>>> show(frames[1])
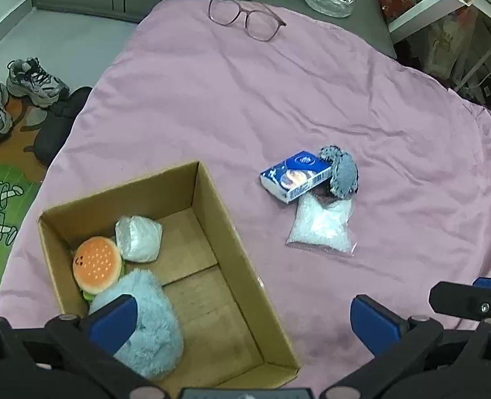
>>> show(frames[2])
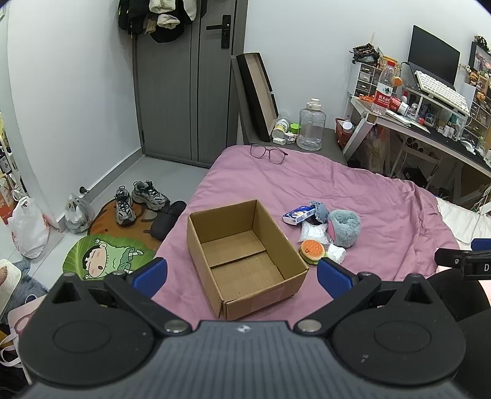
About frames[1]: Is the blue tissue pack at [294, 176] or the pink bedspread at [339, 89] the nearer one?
the blue tissue pack

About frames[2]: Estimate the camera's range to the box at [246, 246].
50.5 cm

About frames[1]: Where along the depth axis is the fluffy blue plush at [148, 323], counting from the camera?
24.9 cm

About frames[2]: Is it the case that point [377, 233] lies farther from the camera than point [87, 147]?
no

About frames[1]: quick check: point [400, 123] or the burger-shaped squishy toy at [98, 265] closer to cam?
the burger-shaped squishy toy at [98, 265]

